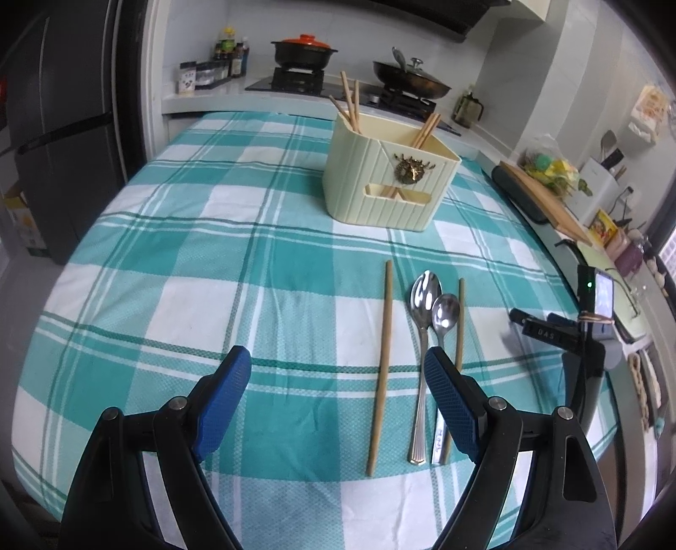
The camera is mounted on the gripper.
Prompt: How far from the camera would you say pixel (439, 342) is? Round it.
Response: Around 25 cm.

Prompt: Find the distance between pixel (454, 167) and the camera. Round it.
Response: Around 28 cm.

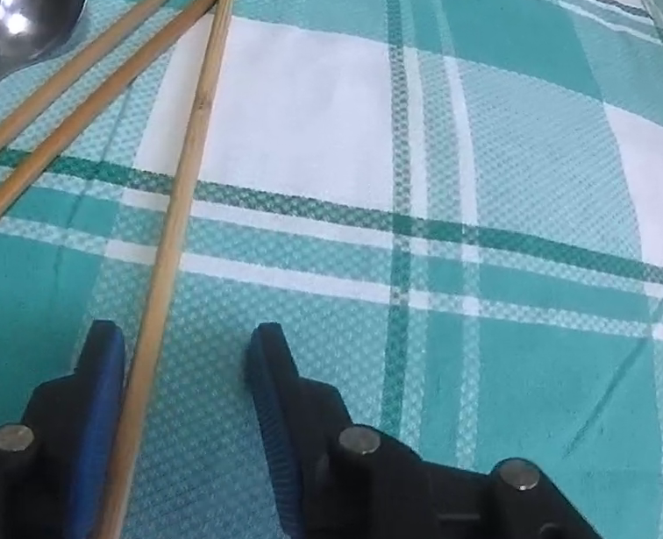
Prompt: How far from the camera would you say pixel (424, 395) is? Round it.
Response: Around 13 cm.

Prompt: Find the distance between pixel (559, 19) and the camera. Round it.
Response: Around 23 cm.

